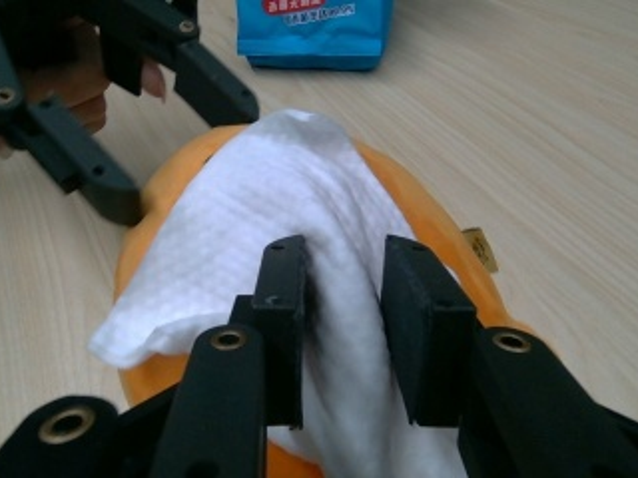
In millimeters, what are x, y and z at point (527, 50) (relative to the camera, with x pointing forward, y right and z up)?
(350, 166, 150)

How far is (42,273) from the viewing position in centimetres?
22.6

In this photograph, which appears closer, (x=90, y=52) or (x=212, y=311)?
(x=212, y=311)

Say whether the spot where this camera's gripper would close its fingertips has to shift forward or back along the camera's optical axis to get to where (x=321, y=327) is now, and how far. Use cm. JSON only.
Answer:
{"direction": "back", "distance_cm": 2.0}

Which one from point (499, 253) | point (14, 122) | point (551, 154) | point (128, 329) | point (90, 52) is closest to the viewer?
point (128, 329)

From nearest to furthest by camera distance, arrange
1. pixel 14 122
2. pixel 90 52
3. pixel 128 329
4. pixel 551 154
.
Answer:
pixel 128 329 < pixel 14 122 < pixel 90 52 < pixel 551 154

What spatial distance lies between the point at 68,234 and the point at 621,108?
363 mm

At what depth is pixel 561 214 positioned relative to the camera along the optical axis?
242mm

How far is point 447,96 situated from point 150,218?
251mm

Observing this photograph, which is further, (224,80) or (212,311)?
(224,80)

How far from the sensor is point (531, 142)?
0.919 feet

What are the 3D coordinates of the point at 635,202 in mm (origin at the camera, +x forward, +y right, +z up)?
(246, 175, 20)

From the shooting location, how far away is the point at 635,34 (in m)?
0.359

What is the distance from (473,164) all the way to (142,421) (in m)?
0.251

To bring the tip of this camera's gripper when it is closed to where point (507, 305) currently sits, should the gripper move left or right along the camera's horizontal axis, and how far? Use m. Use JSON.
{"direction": "right", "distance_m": 0.085}

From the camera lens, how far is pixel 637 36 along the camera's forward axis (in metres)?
0.357

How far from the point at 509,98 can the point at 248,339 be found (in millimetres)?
307

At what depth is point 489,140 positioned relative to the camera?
0.283 metres

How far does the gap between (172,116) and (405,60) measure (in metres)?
0.186

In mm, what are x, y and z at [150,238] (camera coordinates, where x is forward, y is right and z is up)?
(131, -52, 0)

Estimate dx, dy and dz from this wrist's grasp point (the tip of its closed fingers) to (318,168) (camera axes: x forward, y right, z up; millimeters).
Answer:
(5, -4, 26)

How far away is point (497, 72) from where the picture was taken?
332 mm

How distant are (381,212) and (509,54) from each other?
11.74 inches

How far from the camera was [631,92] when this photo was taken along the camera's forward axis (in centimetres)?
31.0

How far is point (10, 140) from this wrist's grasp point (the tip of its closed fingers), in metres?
0.106

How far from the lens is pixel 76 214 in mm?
253

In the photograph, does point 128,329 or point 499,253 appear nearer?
point 128,329
